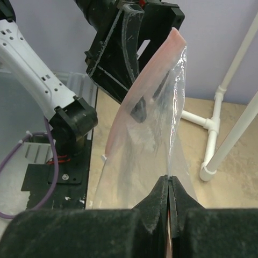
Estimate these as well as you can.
[INFO] point-to-point distance the surface at (22, 88)–the surface at (240, 206): 68.2 cm
[INFO] the surface at (240, 206) z distance from camera: 56.3 cm
[INFO] the surface at (166, 15) camera depth: 26.5 cm
[INFO] lens-to-surface at (95, 146) distance: 63.4 cm
[INFO] the surface at (140, 243) z-depth: 4.0 cm
[INFO] measured depth of the surface at (114, 88): 28.4 cm
[INFO] farther item, the surface at (120, 60) vs the surface at (22, 88): the surface at (22, 88)
[INFO] range the surface at (114, 88) to the surface at (120, 60): 3.6 cm
